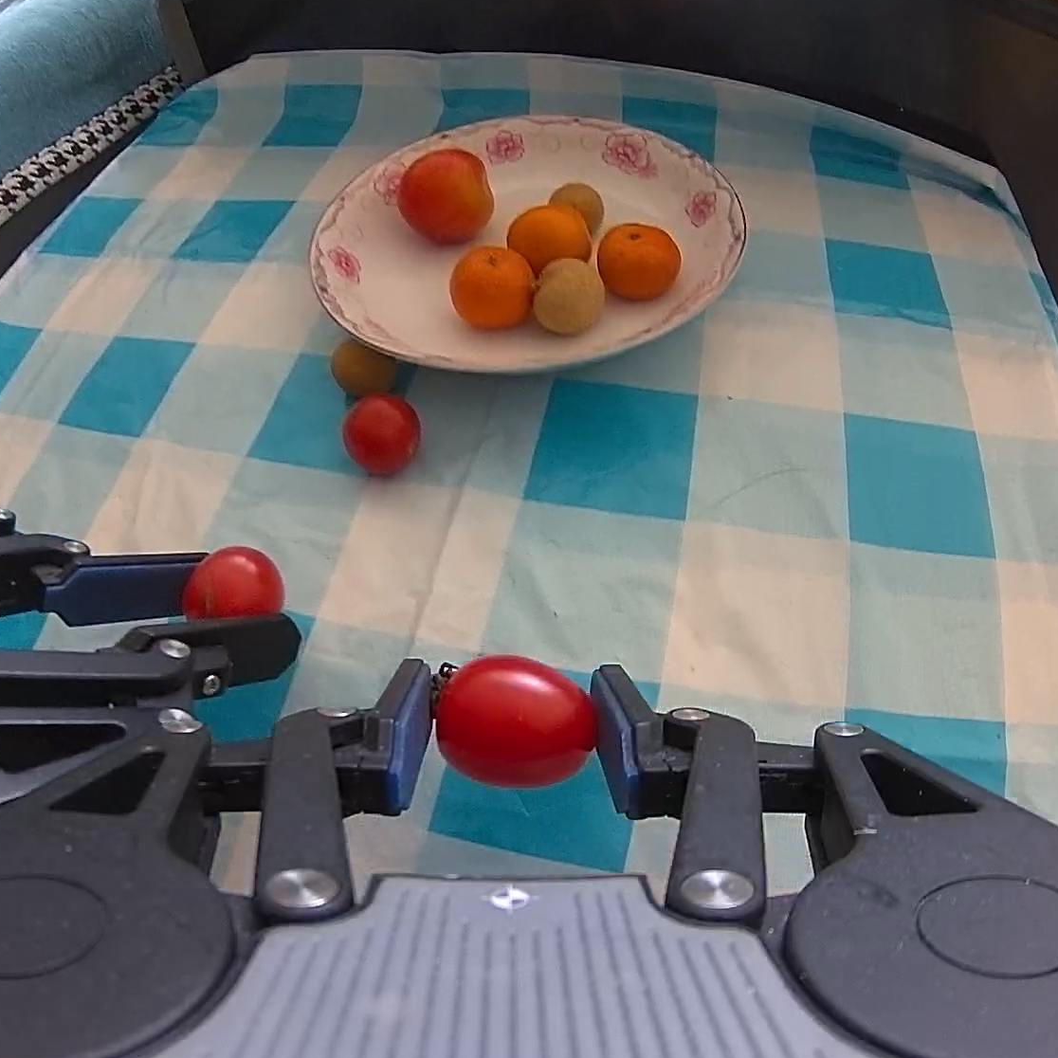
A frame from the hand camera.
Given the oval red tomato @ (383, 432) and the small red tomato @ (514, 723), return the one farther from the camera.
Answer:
The oval red tomato
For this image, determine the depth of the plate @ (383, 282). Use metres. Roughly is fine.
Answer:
0.29 metres
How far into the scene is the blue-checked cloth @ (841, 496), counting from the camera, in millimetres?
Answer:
223 millimetres
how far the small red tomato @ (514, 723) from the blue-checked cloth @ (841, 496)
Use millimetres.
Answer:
156 millimetres
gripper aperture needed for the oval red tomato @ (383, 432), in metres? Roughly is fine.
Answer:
0.03 metres
